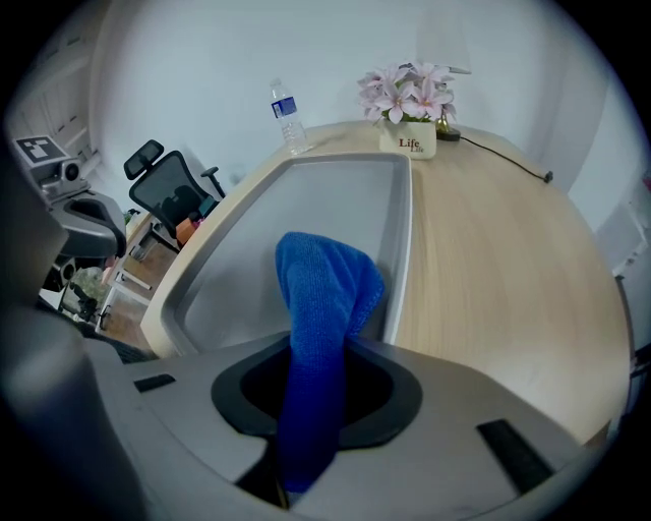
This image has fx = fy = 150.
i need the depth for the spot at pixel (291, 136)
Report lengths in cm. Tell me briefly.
From where the picture was taken, the spot at pixel (291, 136) is about 36.7 centimetres away.

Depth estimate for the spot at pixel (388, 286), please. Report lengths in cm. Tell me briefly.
The distance between the lens and the spot at pixel (388, 286) is 12.3 centimetres.

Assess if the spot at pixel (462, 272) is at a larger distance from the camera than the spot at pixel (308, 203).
No

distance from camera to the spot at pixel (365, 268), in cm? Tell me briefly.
The spot at pixel (365, 268) has a depth from the camera of 11.7 centimetres.

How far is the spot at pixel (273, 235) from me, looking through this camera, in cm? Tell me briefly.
The spot at pixel (273, 235) appears at a camera distance of 19.5 centimetres.

